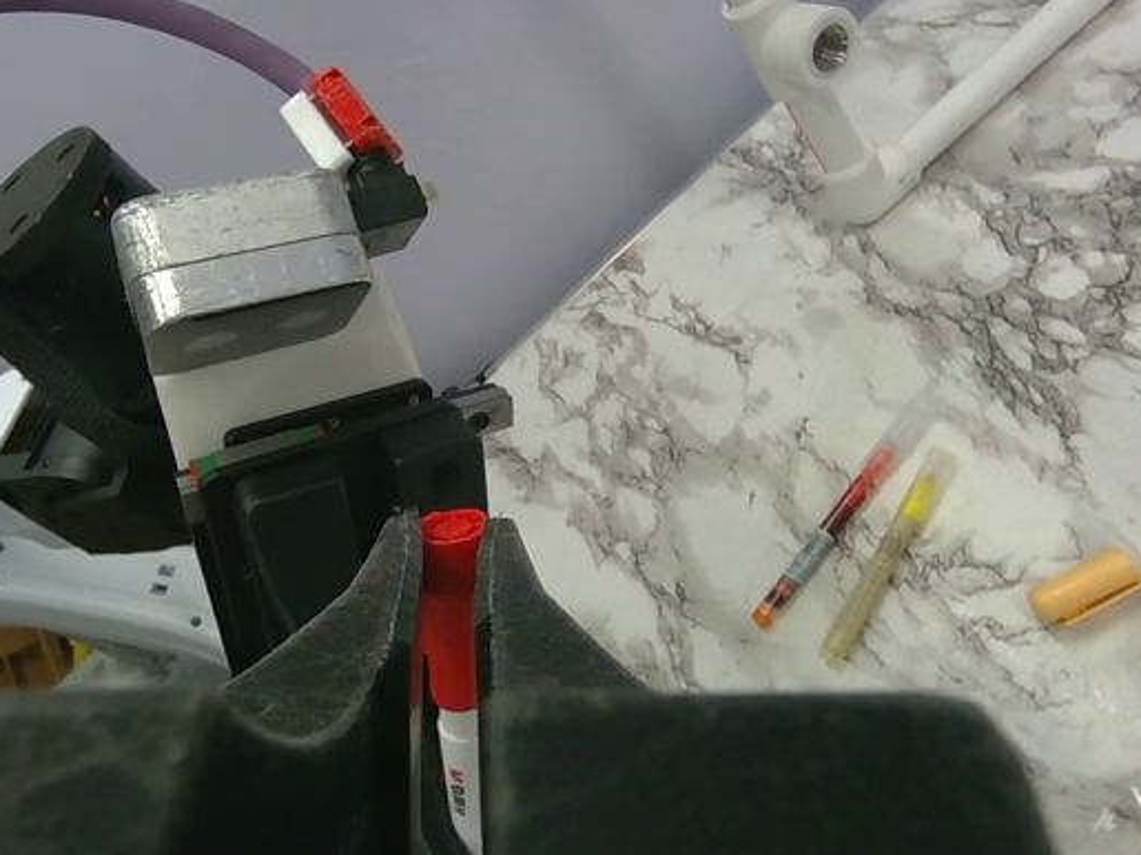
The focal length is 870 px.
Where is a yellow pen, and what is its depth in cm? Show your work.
Location: (938, 470)
Edges: (830, 662), (947, 453)
Size in the image = sqrt((947 - 830)^2 + (662 - 453)^2) = 240 px
Actual size: about 12.1 cm
Depth = focal length * actual size / size in the image = 870 * 12.1 / 240 = 43.9 cm
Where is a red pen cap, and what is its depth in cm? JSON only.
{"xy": [455, 530], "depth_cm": 14.5}
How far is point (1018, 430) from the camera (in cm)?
41.9
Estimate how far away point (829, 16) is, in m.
0.422
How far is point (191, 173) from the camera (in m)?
0.597
